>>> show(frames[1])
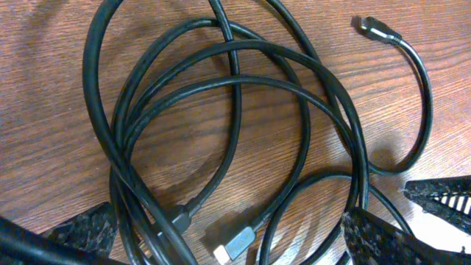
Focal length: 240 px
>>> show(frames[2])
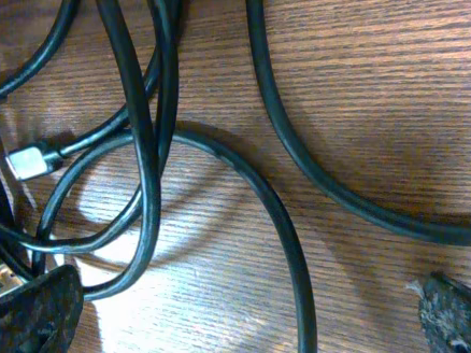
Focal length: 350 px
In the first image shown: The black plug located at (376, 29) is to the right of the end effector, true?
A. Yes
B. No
A

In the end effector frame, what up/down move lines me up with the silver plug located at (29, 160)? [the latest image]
Up: 0.6 cm

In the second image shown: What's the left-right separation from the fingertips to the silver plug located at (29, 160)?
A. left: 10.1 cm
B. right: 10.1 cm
A

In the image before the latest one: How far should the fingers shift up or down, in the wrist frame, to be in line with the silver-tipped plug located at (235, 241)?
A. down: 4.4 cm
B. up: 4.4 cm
A

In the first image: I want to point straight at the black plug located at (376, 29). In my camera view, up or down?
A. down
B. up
B

